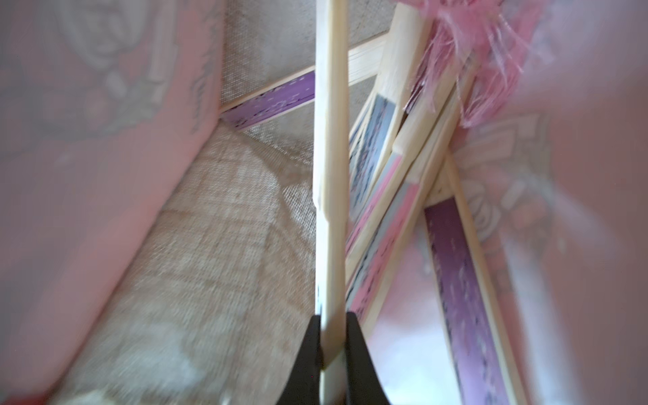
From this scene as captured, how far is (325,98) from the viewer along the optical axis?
0.076m

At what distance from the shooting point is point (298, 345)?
6.17 inches

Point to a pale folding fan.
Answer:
(331, 176)

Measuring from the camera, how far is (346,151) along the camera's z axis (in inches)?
3.09

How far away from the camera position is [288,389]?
0.201ft

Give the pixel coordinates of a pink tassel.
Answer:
[491, 52]

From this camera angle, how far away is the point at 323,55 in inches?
2.99

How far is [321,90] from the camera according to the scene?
3.05 inches
